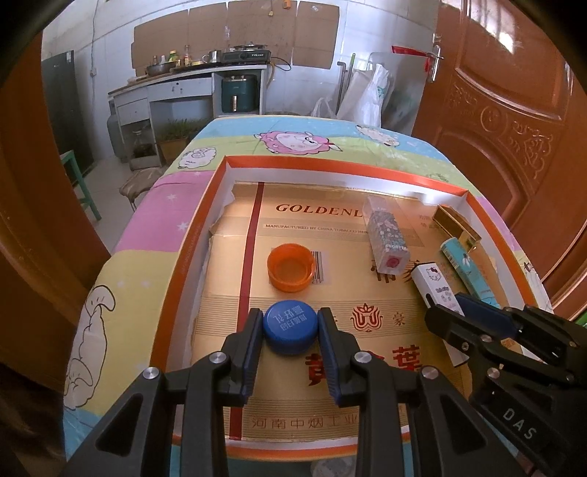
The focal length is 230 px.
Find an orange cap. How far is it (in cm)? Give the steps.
Pixel: (290, 262)
Edges: (291, 243), (291, 292)
Apparent size = 292 − 243 = 49 px
Actual size ≈ 3.1 cm
Distance from the camera = focal length × actual size ÷ apparent size = 230 × 3.1 ÷ 49 = 14.6 cm
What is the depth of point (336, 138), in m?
0.35
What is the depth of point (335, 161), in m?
0.21
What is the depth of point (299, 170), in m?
0.21
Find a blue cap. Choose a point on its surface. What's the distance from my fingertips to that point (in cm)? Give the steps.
Where the fingertips would meet: pixel (291, 315), depth ≈ 13.1 cm
Blue cap: pixel (290, 321), depth ≈ 11.3 cm
Forward = object depth − fingertip depth = 11.3 − 13.1 = -1.8 cm
Right of the fingertips ≈ 0.0 cm
Down from the fingertips ≈ -0.1 cm
Distance = √(forward² + right² + down²) = √((-1.8)² + 0.0² + (-0.1)²) = 1.8 cm
